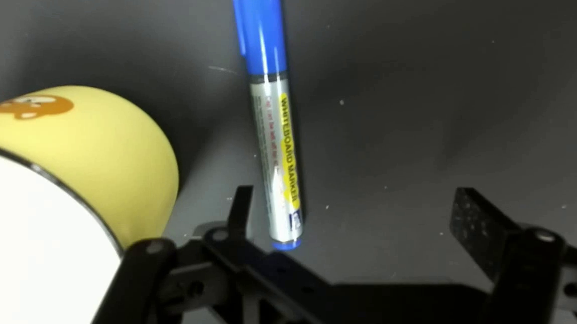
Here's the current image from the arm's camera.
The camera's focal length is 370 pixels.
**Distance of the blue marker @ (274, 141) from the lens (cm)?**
17.3 centimetres

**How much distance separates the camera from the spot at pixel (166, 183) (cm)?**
17.3 centimetres

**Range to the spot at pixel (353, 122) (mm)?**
188 millimetres

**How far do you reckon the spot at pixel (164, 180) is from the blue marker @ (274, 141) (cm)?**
5.4 centimetres

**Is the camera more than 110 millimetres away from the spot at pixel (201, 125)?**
yes

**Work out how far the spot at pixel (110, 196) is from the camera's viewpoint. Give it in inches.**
4.6 inches

